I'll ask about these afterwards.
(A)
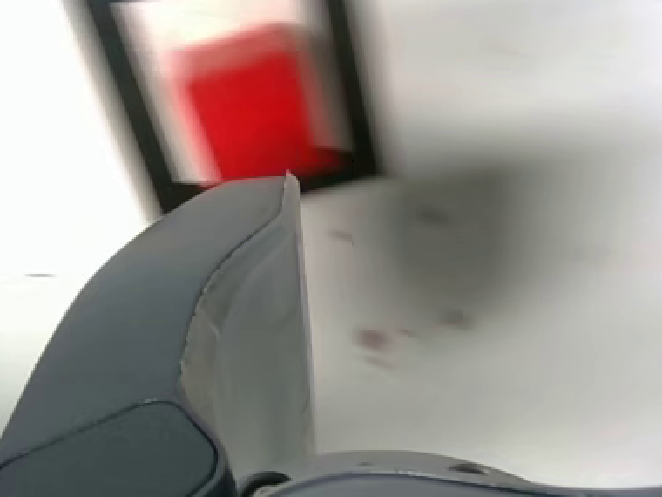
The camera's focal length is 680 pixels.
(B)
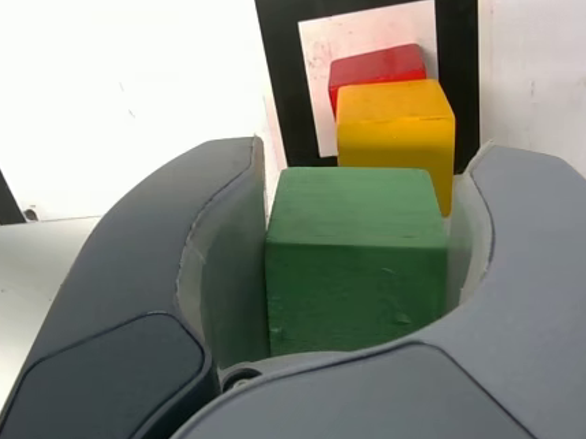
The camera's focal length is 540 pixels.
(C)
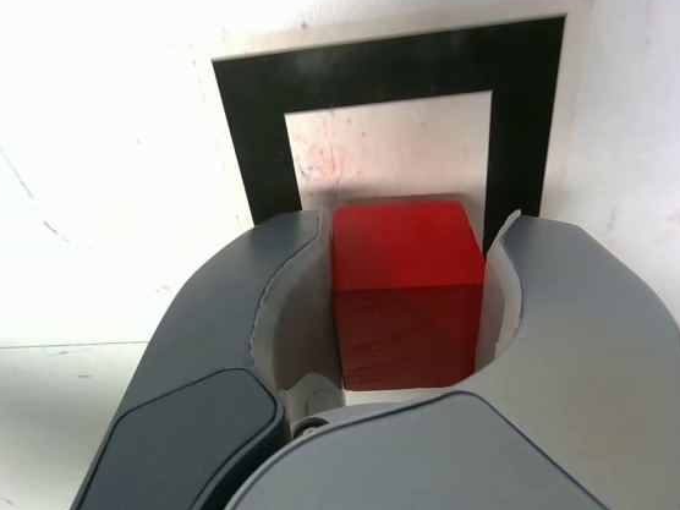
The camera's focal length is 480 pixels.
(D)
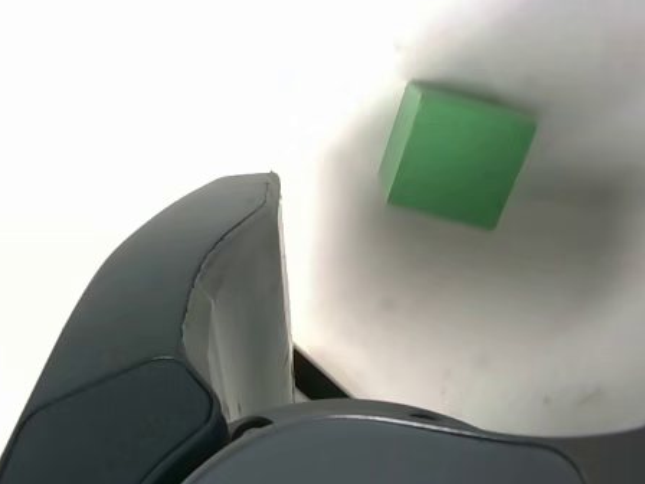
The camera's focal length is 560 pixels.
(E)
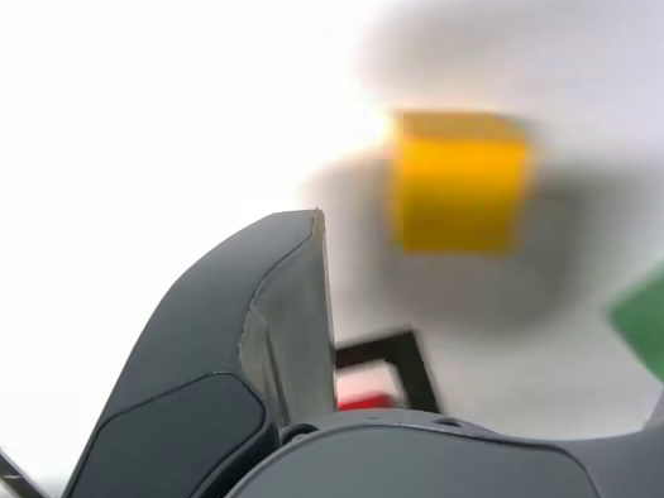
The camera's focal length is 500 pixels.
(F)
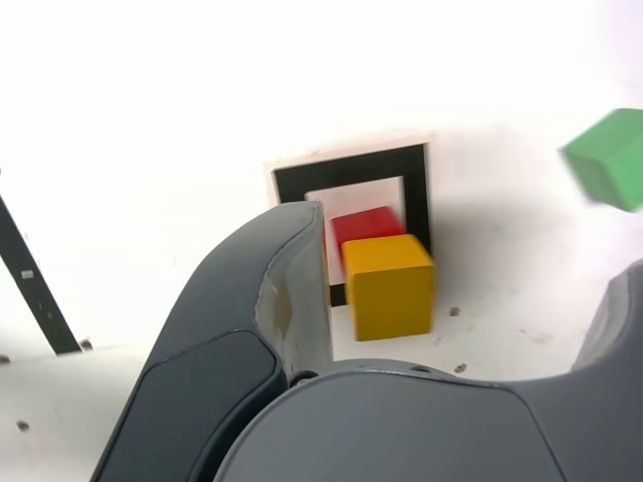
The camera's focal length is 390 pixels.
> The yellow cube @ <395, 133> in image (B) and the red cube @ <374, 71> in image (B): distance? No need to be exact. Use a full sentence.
Between the yellow cube @ <395, 133> in image (B) and the red cube @ <374, 71> in image (B), the distance is 50 millimetres.
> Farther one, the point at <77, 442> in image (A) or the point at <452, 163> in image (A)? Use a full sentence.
Given the point at <77, 442> in image (A) and the point at <452, 163> in image (A), the farther one from the lens is the point at <452, 163> in image (A).
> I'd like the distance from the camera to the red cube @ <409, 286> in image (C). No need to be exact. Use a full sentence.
The camera is separated from the red cube @ <409, 286> in image (C) by 119 millimetres.
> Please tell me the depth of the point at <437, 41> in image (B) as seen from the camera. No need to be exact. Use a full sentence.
The camera is separated from the point at <437, 41> in image (B) by 243 millimetres.
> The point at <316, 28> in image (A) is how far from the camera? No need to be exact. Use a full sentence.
The estimated depth of the point at <316, 28> in image (A) from the camera is 243 millimetres.
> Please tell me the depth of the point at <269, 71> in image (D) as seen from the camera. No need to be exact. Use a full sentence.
The estimated depth of the point at <269, 71> in image (D) from the camera is 223 millimetres.
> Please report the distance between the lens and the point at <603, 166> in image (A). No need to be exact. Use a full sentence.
Relative to the camera, the point at <603, 166> in image (A) sits at a depth of 286 millimetres.
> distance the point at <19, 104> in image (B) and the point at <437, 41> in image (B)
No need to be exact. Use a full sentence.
The 3D distance between the point at <19, 104> in image (B) and the point at <437, 41> in image (B) comes to 219 millimetres.
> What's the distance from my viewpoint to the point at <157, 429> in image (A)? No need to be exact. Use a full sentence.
Along the camera's viewing axis, the point at <157, 429> in image (A) is 71 millimetres out.
